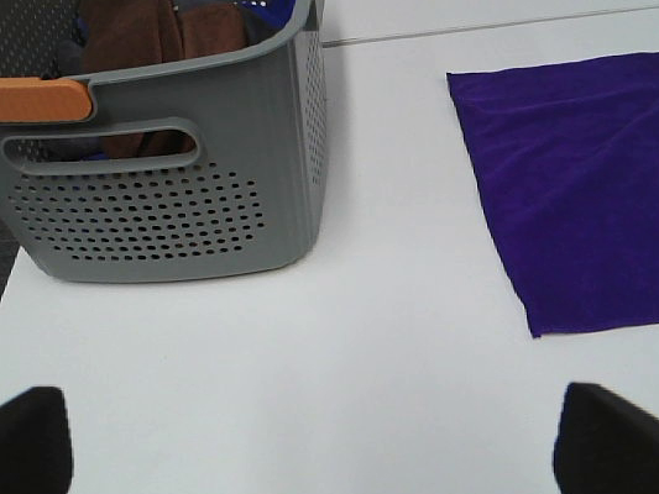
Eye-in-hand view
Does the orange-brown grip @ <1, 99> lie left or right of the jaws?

Left

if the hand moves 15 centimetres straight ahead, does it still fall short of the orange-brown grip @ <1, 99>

Yes

